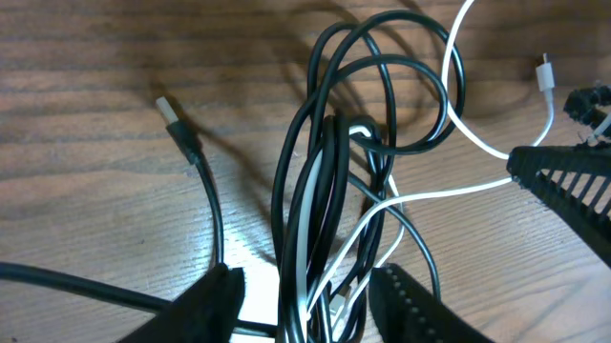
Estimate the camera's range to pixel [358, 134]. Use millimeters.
170mm
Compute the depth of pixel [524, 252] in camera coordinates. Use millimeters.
258mm
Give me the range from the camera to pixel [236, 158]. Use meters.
0.172m
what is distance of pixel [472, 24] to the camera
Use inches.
7.7in
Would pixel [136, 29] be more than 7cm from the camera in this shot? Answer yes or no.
yes
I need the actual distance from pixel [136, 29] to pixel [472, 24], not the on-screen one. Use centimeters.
19.4cm
